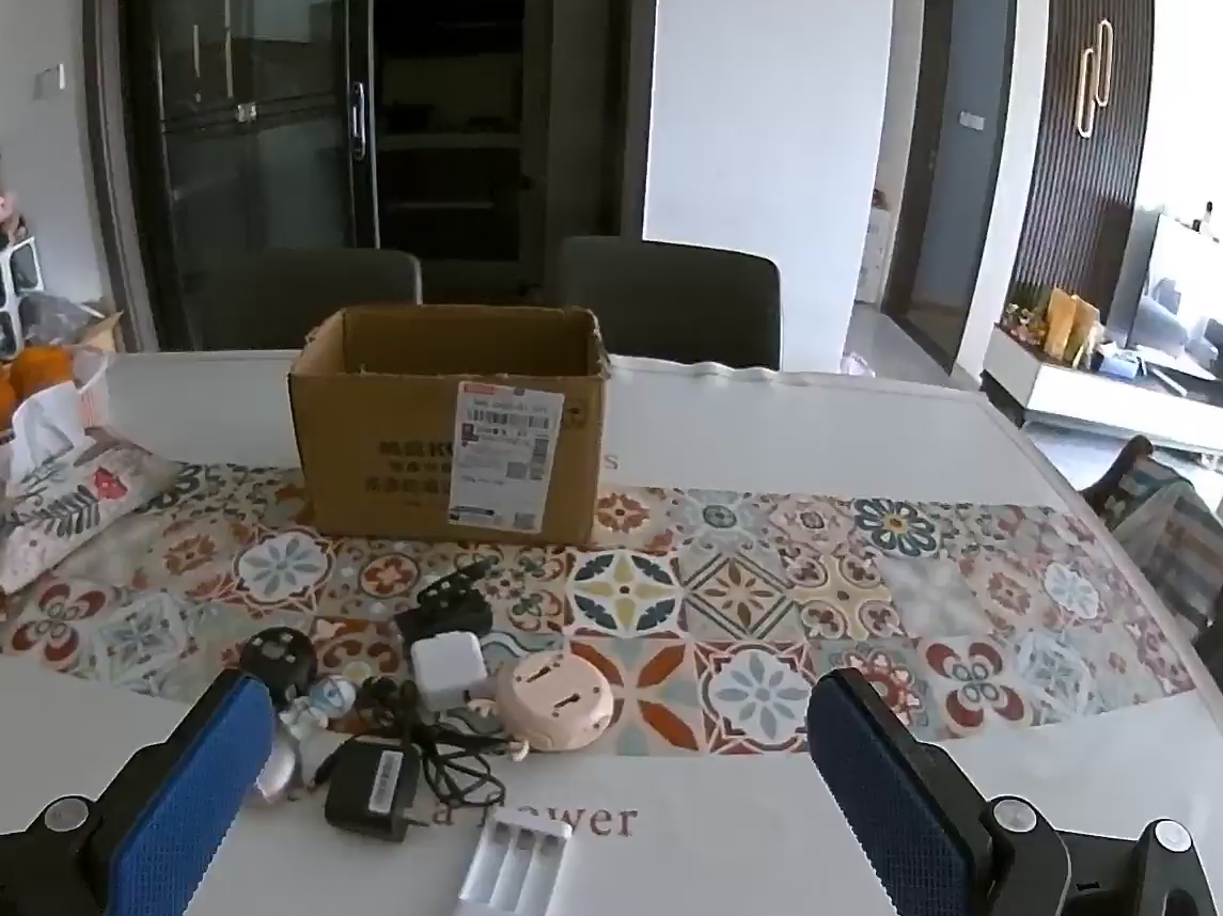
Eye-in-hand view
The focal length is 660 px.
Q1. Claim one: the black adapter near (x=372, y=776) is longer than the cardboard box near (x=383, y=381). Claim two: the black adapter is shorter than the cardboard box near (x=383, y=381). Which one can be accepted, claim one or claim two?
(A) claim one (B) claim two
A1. B

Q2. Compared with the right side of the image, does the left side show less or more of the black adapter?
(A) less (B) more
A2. B

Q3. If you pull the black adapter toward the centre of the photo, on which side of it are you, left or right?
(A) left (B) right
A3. B

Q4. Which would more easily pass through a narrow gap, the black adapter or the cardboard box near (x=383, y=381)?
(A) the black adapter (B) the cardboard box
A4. A

